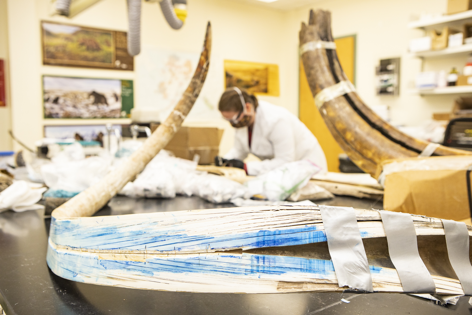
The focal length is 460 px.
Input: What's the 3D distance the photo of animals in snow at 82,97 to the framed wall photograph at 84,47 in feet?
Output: 1.7 feet
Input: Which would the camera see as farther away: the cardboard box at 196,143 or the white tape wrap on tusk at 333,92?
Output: the cardboard box
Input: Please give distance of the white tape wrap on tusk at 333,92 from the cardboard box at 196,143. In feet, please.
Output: 5.1 feet
